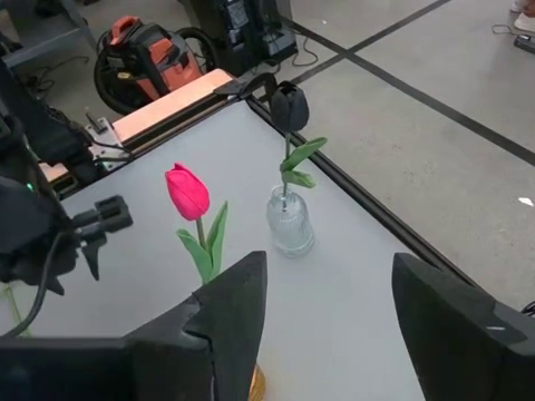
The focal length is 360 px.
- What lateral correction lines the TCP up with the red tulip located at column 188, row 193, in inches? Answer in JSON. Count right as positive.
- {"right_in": -3.7}
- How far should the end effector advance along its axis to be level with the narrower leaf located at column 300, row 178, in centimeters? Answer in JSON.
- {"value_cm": 28.6}
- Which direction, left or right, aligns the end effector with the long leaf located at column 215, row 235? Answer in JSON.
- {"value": "left"}
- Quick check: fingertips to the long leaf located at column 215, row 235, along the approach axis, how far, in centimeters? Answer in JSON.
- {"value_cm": 18.7}
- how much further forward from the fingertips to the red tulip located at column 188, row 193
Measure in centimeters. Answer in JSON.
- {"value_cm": 16.6}
